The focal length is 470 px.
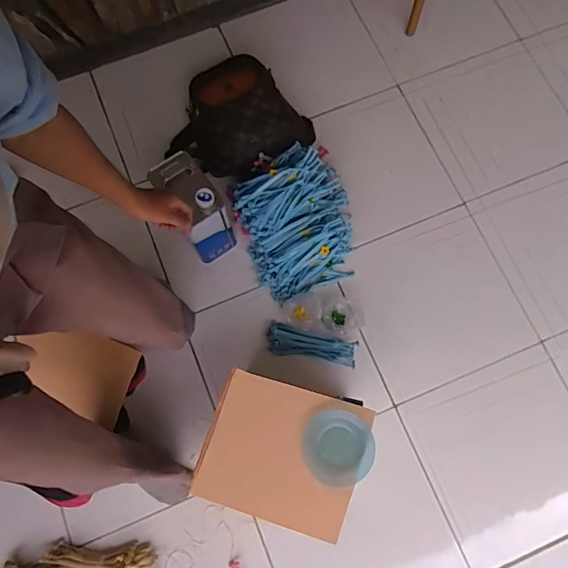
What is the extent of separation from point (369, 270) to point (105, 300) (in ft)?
2.278

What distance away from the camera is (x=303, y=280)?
1.122 m

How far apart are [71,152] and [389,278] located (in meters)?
0.824

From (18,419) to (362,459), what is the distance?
0.545 m

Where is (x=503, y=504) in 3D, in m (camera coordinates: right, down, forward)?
(0.478, 0.480, 1.029)

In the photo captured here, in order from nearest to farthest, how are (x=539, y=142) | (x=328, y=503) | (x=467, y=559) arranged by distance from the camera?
1. (x=328, y=503)
2. (x=467, y=559)
3. (x=539, y=142)

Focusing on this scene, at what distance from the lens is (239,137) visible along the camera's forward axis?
1097 mm

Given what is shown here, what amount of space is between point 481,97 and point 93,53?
100.6 cm

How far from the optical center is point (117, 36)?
119.5 cm

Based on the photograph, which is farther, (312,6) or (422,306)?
(312,6)

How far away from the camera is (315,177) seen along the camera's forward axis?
1.060 meters

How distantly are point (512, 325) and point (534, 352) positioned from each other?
3.13 inches

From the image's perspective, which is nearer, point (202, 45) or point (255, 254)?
point (255, 254)

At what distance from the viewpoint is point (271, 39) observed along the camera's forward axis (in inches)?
51.13

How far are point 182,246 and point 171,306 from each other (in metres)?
0.406

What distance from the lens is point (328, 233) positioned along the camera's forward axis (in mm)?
1066

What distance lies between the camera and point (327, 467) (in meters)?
0.837

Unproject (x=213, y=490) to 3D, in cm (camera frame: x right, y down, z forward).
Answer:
(-12.5, 36.6, 83.8)

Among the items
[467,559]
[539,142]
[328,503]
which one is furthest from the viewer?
[539,142]

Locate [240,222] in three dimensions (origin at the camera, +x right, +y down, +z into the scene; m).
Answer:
(-0.105, -0.147, 1.140)

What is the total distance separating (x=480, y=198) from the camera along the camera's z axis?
1219 mm

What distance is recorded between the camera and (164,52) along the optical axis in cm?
126.5

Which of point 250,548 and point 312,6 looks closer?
point 250,548
